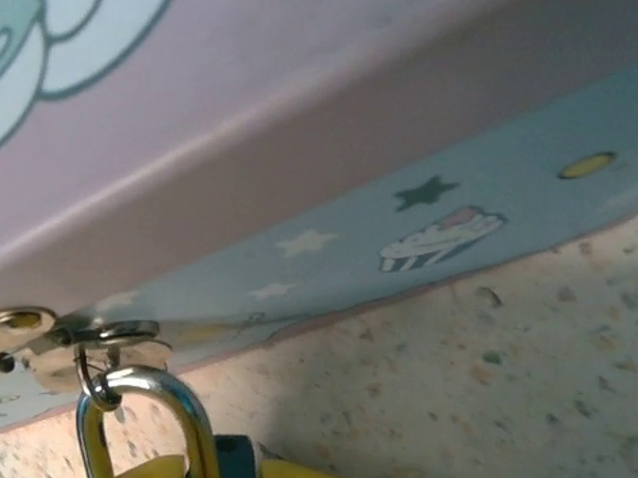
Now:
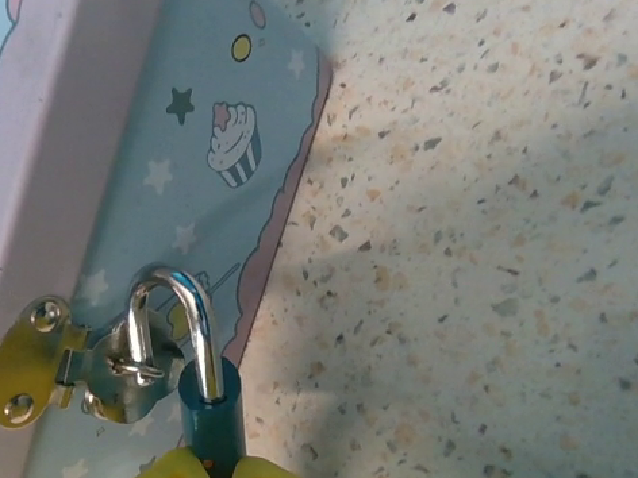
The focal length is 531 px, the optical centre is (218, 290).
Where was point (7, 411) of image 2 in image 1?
moved
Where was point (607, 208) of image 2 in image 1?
out of view
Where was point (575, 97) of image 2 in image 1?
out of view
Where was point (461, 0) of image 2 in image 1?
out of view
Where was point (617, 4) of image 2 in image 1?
out of view
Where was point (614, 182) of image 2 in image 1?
out of view
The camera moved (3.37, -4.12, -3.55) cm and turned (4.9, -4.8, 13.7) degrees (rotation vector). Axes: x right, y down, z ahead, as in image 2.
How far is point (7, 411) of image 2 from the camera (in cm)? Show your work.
Match in image 1: it moved, so can't triangulate
Depth ~ 8.5 cm
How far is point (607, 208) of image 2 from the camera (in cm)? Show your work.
Match in image 1: out of view, so can't triangulate
Depth ~ 9.5 cm
